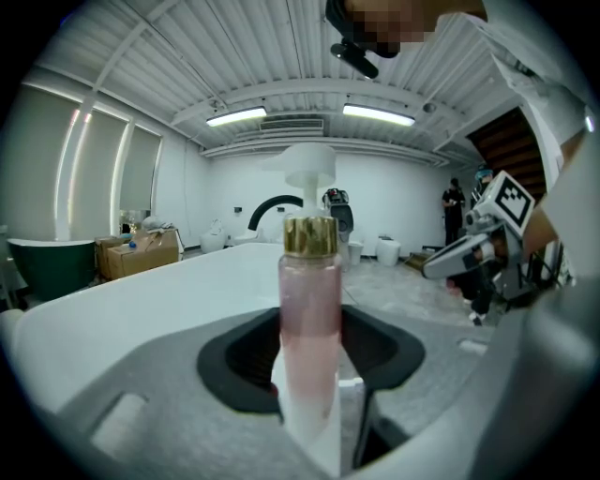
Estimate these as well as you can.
Not the pixel distance, the real one: how far is pixel <212, 172> from the bottle at <308, 301>? 4.31 m
How much extra depth does pixel <389, 275> have over the bottle at <308, 301>? 1.96 m
Say the depth of pixel <397, 136>. 2.32 m
Which is further into the scene, pixel <212, 172> or pixel <361, 148>? pixel <212, 172>
